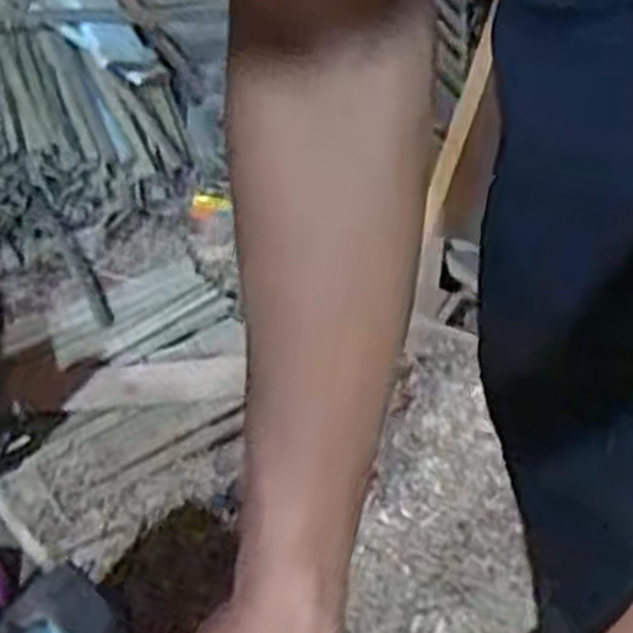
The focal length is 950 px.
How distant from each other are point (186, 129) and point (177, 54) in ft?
0.768

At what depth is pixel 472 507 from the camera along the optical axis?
3.175ft

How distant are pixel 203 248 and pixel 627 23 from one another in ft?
2.941

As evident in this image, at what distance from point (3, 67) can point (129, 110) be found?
0.213 metres

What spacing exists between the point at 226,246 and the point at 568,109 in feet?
2.809

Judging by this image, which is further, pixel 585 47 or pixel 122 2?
pixel 122 2

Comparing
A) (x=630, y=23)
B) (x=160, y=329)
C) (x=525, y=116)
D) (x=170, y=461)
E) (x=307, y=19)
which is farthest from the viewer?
(x=160, y=329)

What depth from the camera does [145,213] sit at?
1.358 m

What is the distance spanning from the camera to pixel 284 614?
0.423 m

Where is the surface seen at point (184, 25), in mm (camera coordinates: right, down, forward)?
(-241, -533, 1694)

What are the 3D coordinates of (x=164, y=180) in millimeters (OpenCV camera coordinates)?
(-227, -203, 1396)

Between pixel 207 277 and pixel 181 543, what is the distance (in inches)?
16.51

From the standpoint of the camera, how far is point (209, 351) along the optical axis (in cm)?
111.4

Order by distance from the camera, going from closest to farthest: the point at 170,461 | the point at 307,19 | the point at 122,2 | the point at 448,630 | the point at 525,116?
the point at 307,19, the point at 525,116, the point at 448,630, the point at 170,461, the point at 122,2

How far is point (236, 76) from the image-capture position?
0.357 m

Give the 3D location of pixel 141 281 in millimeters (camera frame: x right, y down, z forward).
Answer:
(-233, -47, 1253)

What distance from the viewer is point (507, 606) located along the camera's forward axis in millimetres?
890

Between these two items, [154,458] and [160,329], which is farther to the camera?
[160,329]

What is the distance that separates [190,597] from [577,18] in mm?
622

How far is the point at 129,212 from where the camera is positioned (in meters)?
1.343

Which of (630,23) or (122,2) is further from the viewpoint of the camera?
(122,2)

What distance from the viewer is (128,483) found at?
97.9 cm

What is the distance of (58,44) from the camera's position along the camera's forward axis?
150.0 cm
